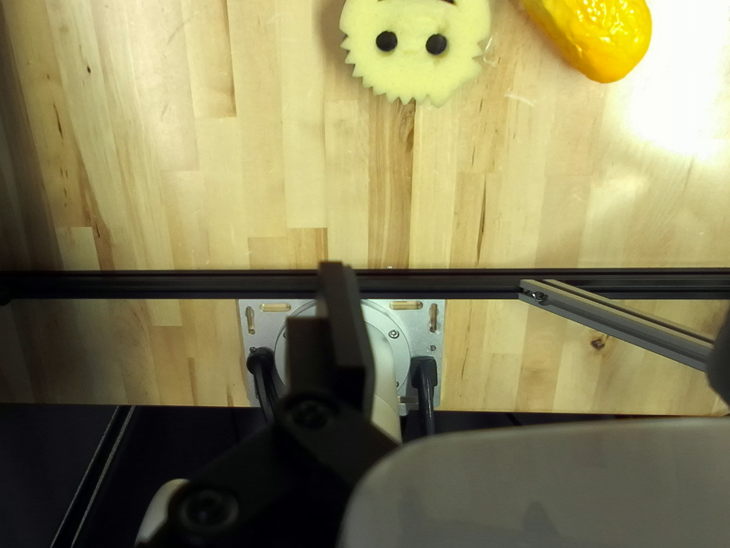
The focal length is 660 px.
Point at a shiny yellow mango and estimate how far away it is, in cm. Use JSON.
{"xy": [582, 0], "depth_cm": 42.8}
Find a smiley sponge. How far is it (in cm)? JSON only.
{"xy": [415, 7], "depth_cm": 45.2}
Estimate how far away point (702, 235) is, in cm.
54.0
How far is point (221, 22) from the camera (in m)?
0.50
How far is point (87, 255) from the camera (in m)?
0.61
